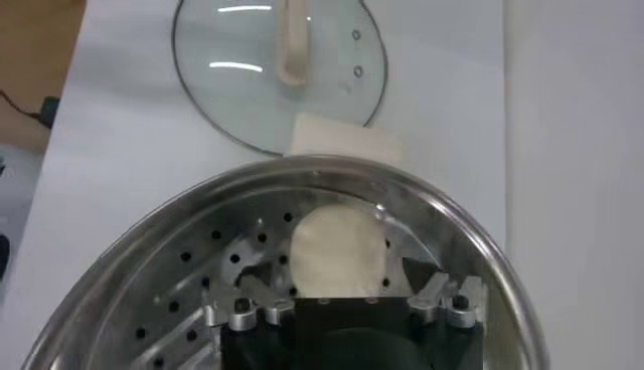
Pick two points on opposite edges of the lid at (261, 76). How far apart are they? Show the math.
True span ≈ 27.4 cm
Endpoints: (180, 76), (385, 76)
Span in pixels = 385 - 180 = 205 px
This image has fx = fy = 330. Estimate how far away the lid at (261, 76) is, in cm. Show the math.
Distance from the camera = focal length * true span / span in pixels = 330 * 27.4 / 205 = 44.1 cm
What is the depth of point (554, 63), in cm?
46.6
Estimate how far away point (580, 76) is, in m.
0.429
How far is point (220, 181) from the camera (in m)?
0.230
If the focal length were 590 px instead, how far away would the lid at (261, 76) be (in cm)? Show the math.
Distance from the camera = focal length * true span / span in pixels = 590 * 27.4 / 205 = 78.9 cm
